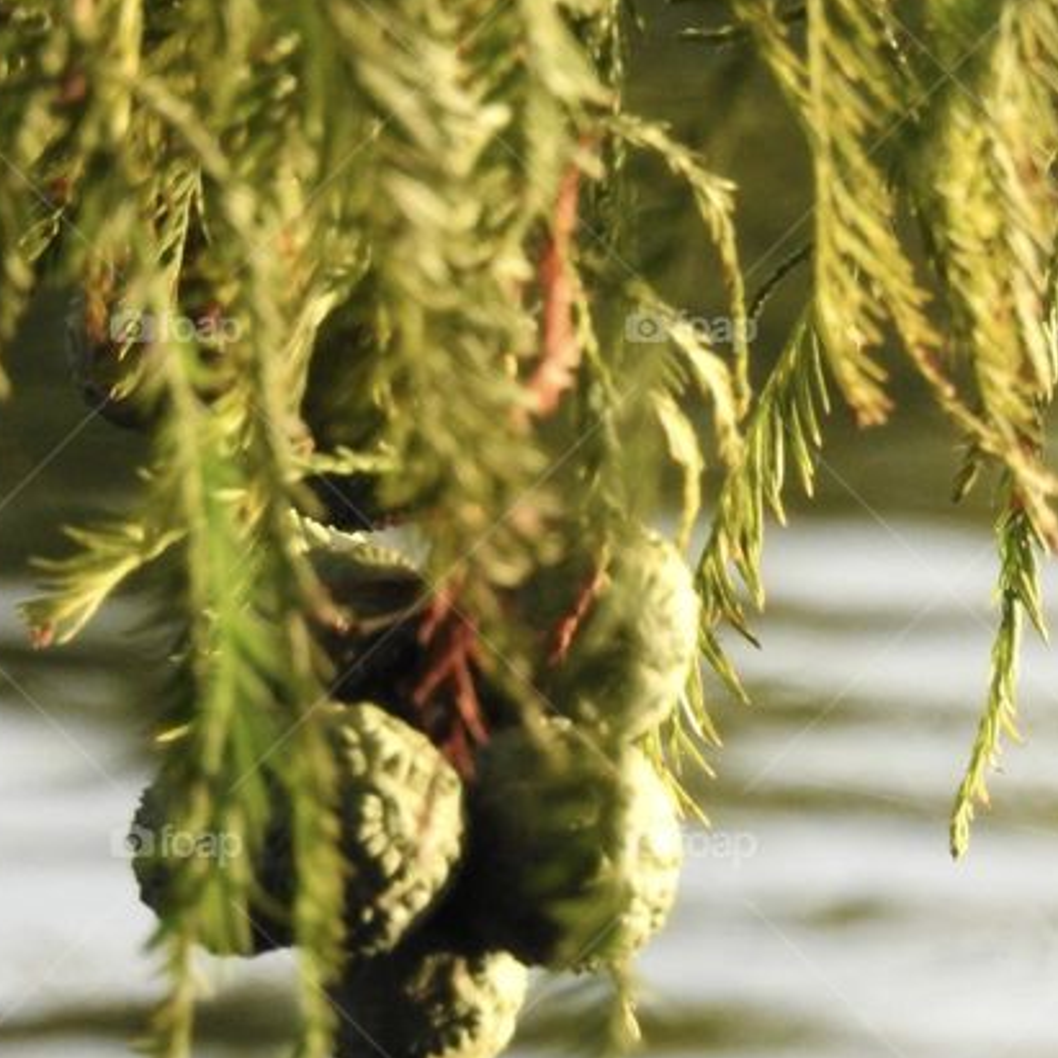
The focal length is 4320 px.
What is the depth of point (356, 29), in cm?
28.4
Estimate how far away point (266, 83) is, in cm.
31.1
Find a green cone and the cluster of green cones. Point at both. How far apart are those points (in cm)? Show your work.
Green cone: at (369, 837), depth ≈ 35.0 cm
Cluster of green cones: at (480, 832), depth ≈ 36.2 cm
Offset across the image ≈ 0.7 cm
Depth offset = 36.2 - 35.0 = 1.2 cm
Straight-line distance = √(offset across the image² + depth offset²) = √(0.7² + 1.2²) = 1.4 cm
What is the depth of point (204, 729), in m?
0.29
